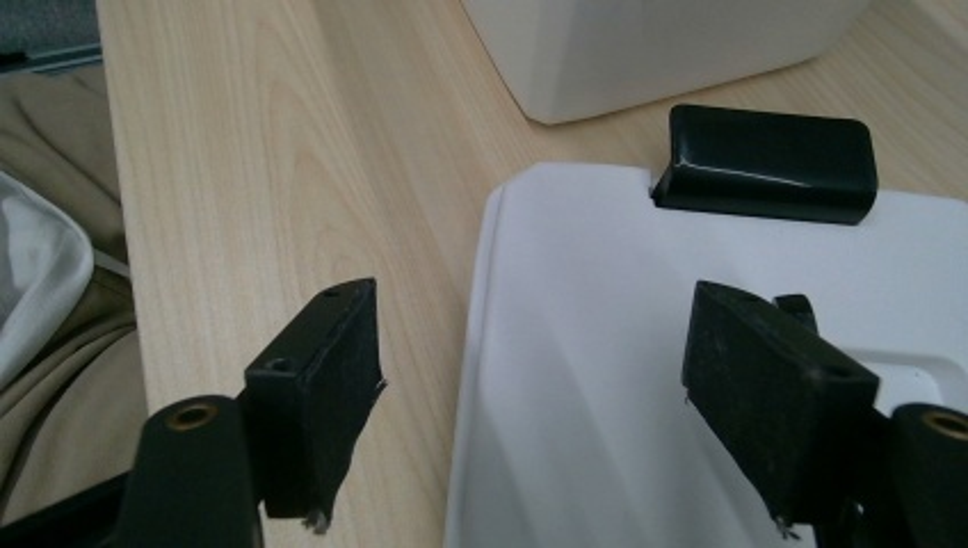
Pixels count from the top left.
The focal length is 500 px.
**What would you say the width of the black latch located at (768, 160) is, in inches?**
1.4in

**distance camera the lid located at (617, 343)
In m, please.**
0.147m

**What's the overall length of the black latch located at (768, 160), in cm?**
6.5cm

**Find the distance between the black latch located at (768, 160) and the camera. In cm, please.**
15.9cm

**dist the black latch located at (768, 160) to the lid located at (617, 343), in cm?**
7.8cm

